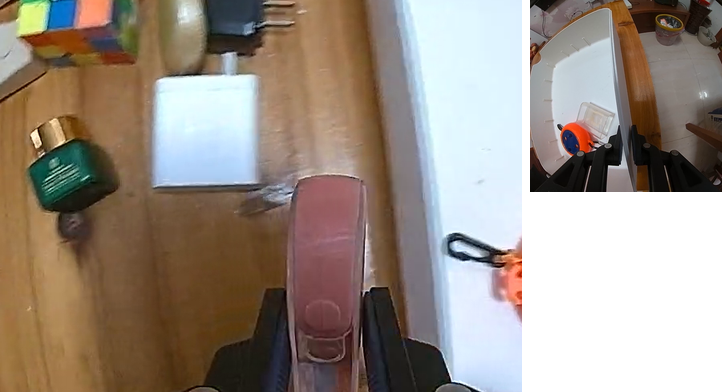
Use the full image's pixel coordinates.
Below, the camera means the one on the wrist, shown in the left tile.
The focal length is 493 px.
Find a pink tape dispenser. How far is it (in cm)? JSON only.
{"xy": [328, 243], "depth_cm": 10.4}
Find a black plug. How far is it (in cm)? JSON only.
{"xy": [237, 1], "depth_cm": 24.9}
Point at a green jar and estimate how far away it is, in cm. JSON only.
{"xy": [71, 169], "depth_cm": 21.7}
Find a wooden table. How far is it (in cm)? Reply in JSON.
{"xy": [2, 283], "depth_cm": 24.2}
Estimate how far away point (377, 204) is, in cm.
26.9
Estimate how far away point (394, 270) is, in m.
0.265
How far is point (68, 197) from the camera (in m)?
0.220
